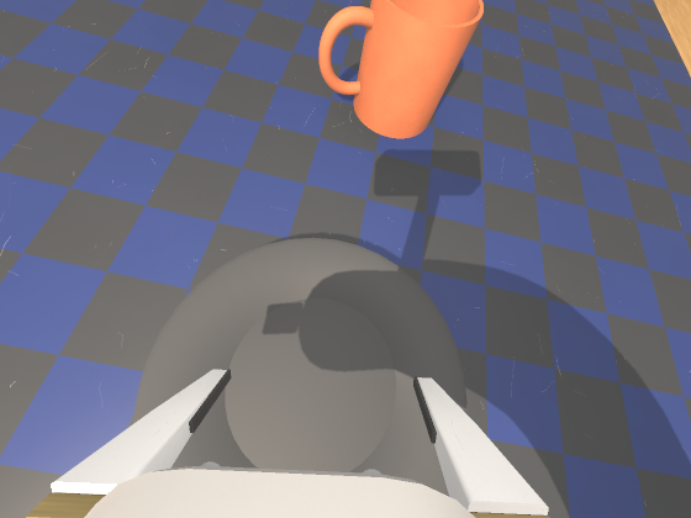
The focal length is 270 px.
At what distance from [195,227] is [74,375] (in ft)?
0.350

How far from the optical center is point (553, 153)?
10.91 inches

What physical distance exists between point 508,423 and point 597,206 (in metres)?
0.224

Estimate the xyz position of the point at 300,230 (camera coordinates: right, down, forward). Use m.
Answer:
(-0.034, -0.021, 0.204)

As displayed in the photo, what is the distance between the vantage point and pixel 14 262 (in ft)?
0.553

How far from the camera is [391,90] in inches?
8.47

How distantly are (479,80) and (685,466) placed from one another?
0.371 metres

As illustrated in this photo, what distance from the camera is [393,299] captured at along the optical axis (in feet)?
0.591

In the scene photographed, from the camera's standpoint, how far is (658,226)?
0.847 feet

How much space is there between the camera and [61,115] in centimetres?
21.4

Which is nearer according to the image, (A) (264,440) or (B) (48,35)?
(A) (264,440)

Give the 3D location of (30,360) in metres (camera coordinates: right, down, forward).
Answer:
(-0.175, 0.057, 0.150)

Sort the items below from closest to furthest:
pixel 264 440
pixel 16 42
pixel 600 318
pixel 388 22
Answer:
pixel 264 440 → pixel 388 22 → pixel 600 318 → pixel 16 42

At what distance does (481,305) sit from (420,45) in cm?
18.6

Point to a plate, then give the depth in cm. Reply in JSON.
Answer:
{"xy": [309, 363], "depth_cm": 16.5}

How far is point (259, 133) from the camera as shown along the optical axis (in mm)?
234

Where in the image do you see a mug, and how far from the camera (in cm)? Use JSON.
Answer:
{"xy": [405, 46], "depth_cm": 18.6}

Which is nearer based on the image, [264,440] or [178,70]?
[264,440]

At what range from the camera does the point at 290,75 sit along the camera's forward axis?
0.267 m
